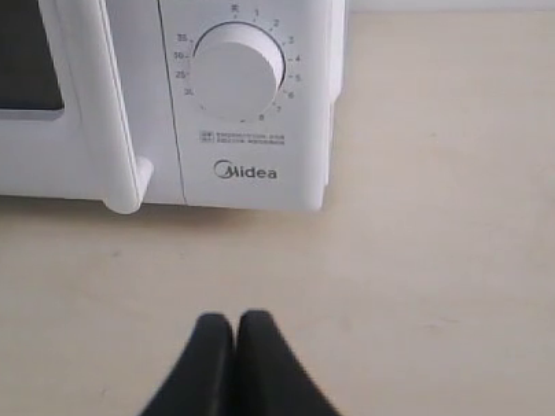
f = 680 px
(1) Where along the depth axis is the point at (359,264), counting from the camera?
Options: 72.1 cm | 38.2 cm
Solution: 38.2 cm
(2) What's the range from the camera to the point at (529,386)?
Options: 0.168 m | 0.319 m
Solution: 0.319 m
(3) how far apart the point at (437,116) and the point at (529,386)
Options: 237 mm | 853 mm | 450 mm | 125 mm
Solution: 237 mm
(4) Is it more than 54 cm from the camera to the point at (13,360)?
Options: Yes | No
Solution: No
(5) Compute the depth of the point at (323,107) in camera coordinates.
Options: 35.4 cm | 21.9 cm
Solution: 35.4 cm
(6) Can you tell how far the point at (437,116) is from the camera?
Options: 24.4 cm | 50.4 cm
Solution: 50.4 cm
